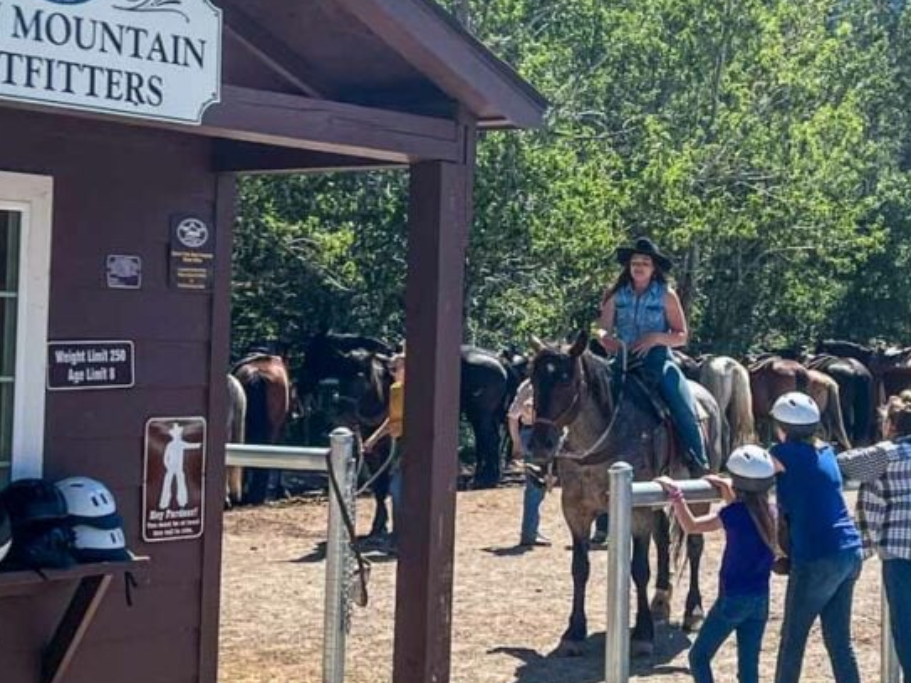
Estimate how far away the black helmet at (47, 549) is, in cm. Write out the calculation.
Endpoints: (13, 547), (72, 547)
Real span ≈ 21.9 cm
Span in pixels = 72 - 13 = 59 px
Focal length ≈ 1850 px
Depth = focal length * real span / span in pixels = 1850 * 21.9 / 59 = 686.7 cm
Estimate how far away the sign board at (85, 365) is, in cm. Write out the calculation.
Endpoints: (46, 366), (135, 364)
Real span ≈ 35.2 cm
Span in pixels = sqrt((135 - 46)^2 + (366 - 364)^2) = 89 px
Depth = focal length * real span / span in pixels = 1850 * 35.2 / 89 = 731.7 cm
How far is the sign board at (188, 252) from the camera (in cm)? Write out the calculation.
Endpoints: (190, 214), (190, 291)
Real span ≈ 32.4 cm
Span in pixels = 291 - 214 = 77 px
Depth = focal length * real span / span in pixels = 1850 * 32.4 / 77 = 778.4 cm
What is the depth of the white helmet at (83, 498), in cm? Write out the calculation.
Endpoints: (60, 497), (114, 497)
Real span ≈ 20.9 cm
Span in pixels = 114 - 60 = 54 px
Depth = focal length * real span / span in pixels = 1850 * 20.9 / 54 = 716.0 cm
